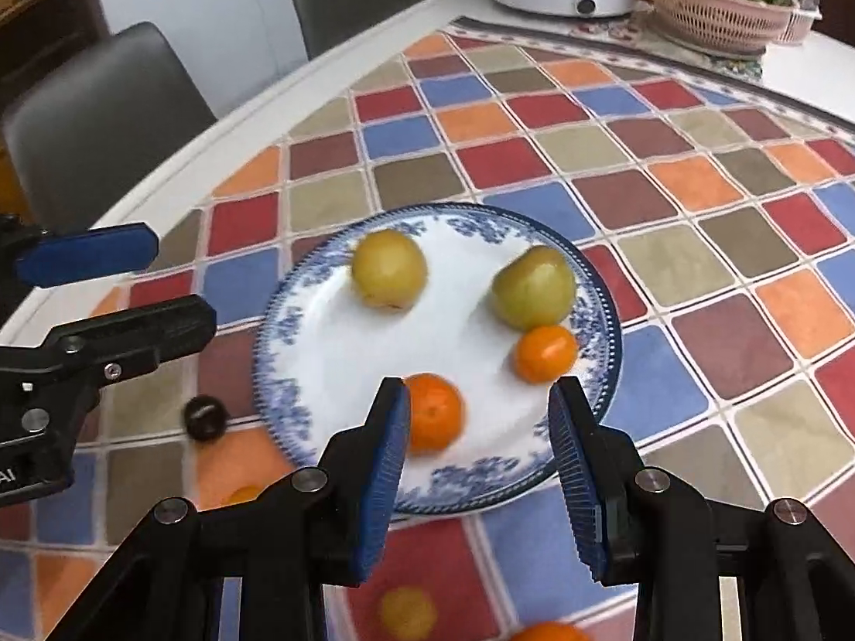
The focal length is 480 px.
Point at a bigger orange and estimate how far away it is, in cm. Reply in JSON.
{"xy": [434, 411], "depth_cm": 22.0}
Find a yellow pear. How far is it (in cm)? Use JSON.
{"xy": [388, 269], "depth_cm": 27.0}
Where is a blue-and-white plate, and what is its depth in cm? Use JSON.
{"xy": [271, 349], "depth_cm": 26.7}
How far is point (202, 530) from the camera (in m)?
0.064
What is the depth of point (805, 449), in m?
0.217
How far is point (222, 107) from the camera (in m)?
0.973
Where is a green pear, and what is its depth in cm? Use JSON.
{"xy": [535, 288], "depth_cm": 25.6}
